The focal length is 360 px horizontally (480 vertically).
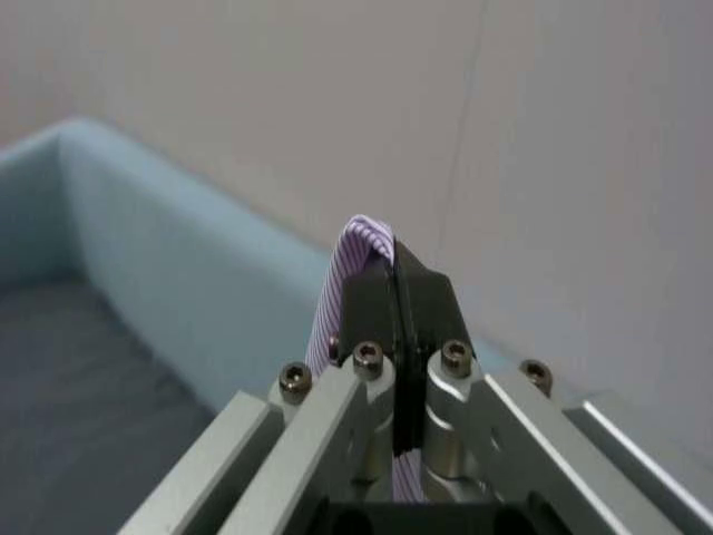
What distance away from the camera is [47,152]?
1.065 meters

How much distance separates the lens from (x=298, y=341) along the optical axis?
67.5 centimetres

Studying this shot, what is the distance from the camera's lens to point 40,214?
109.6 centimetres

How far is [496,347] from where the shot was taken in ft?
1.855

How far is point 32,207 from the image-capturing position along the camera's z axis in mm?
1077

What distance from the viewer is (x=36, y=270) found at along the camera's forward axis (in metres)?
1.132

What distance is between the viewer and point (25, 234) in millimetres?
1085
